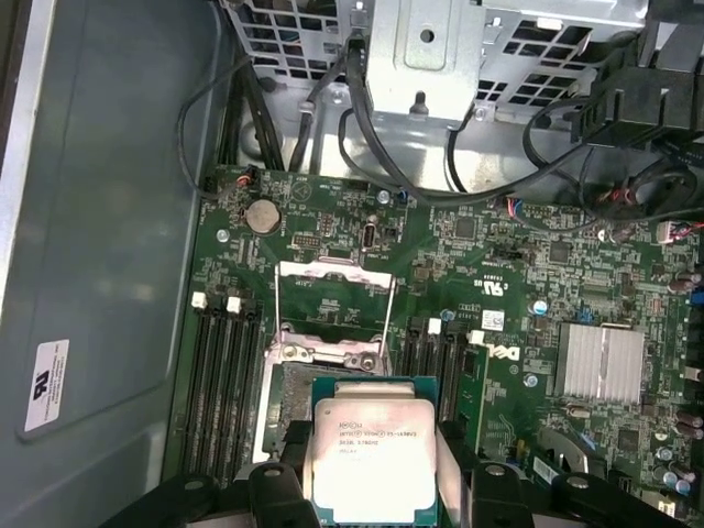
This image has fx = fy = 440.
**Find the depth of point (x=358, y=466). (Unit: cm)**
15.3

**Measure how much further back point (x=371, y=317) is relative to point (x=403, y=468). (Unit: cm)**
10.9

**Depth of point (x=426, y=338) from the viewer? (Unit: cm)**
25.2

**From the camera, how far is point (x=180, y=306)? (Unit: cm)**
26.0

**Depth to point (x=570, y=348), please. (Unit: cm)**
24.8

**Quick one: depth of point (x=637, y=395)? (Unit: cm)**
24.6

